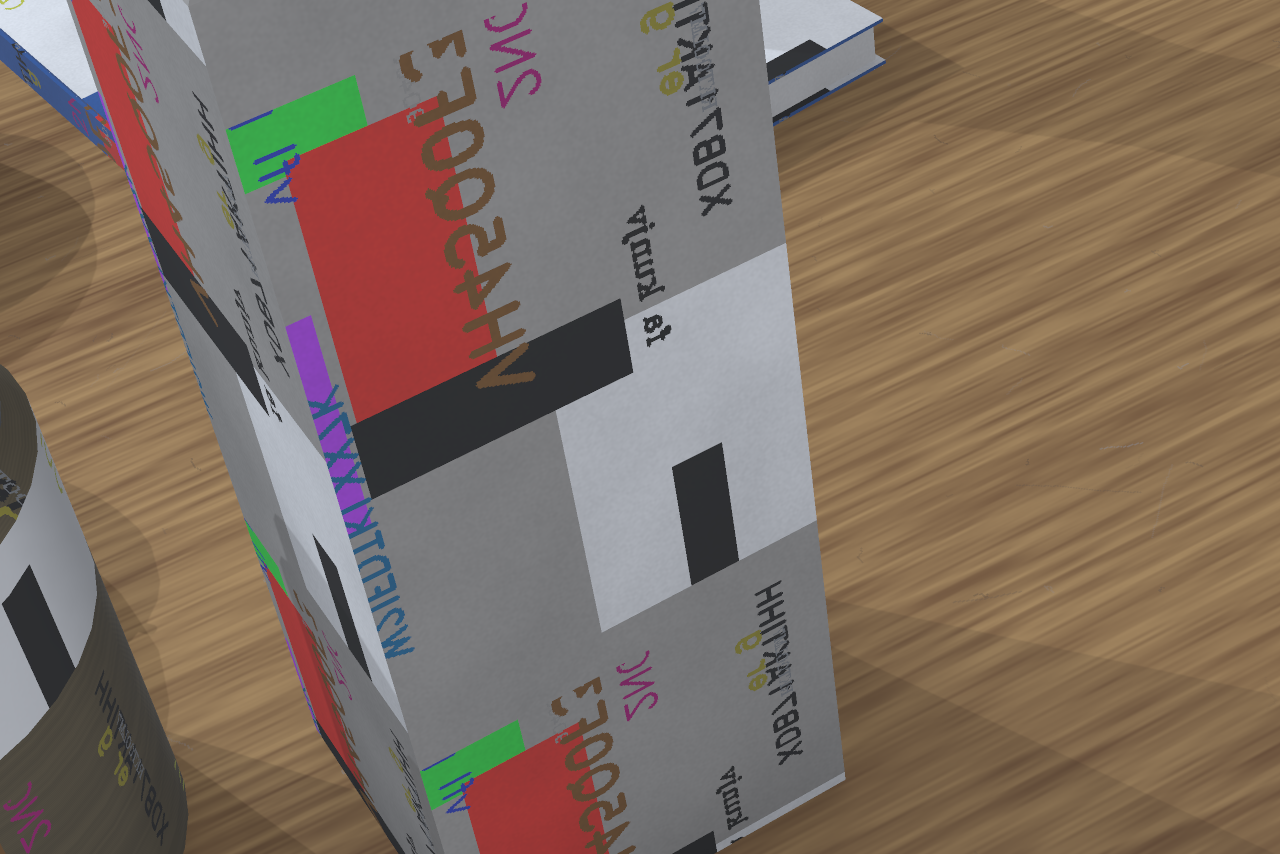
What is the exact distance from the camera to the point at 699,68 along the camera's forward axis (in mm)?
304

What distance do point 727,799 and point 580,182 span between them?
5.27 inches

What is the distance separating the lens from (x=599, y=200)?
0.31m

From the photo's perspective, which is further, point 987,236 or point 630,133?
point 987,236

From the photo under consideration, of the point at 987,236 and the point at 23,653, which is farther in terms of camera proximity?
the point at 987,236

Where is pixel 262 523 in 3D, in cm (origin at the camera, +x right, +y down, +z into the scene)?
(-6.2, 1.6, 38.2)

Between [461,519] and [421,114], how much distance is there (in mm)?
66

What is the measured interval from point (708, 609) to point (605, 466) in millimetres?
41

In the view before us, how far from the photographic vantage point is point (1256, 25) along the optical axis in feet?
1.86

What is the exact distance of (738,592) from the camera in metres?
0.37

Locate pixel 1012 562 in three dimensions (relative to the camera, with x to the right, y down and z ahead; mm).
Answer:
(71, 26, 445)

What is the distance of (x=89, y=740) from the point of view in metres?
0.37

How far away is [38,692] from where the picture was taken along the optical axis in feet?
1.17

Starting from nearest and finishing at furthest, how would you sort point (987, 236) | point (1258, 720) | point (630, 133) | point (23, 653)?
point (630, 133) < point (23, 653) < point (1258, 720) < point (987, 236)

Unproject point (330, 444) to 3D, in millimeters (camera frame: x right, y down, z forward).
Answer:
(-41, 2, 307)

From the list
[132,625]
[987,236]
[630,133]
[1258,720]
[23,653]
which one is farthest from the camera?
[987,236]

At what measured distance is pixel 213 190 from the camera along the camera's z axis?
0.29m

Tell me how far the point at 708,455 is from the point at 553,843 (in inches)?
2.95

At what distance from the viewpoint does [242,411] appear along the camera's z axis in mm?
350

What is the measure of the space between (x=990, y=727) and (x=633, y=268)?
13.9 centimetres

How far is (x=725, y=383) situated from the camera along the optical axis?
0.34m

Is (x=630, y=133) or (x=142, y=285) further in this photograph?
(x=142, y=285)
